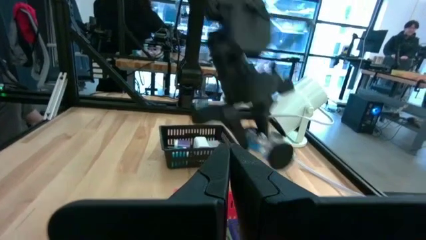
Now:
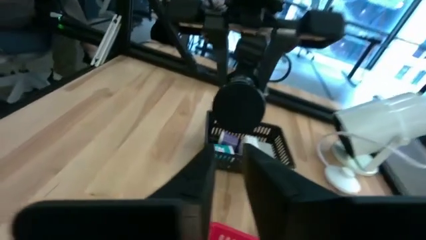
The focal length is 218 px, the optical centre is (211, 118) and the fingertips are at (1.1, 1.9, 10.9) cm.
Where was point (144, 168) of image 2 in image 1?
[115, 181]
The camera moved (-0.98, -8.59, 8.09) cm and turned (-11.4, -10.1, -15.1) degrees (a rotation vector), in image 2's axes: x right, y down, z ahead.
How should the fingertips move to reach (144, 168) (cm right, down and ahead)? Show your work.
In image 1: (115, 181)
Lens distortion: small
With the camera's turn undone = (115, 181) rotated by (11.4, 10.1, 15.1) degrees = (153, 114)
Shift in y = 114 − 168 = -54 px
Pixels from centre = 114 − 118 = -4 px
Depth = (focal length × move down − pixels from centre × move ahead) / shift = (218 × (-8.59) − (-4) × 8.09) / (-54) = (-1872.62 − (-32.36)) / (-54) = -1840.26 / (-54) = 34.1 cm
Right of the camera = (x − centre x) × depth / focal length = (144 − 211) × 34.1 / 218 = -10.5 cm
Down from the camera = (y − centre y) × depth / focal length = (168 − 118) × 34.1 / 218 = 7.8 cm
Offset = (right, down, depth) − fingertips = (-10.5, 7.8, 34.1) − (1.1, 1.9, 10.9) = (-11.6, 5.9, 23.2) cm
If I closed now, would that point be between the fingertips? no
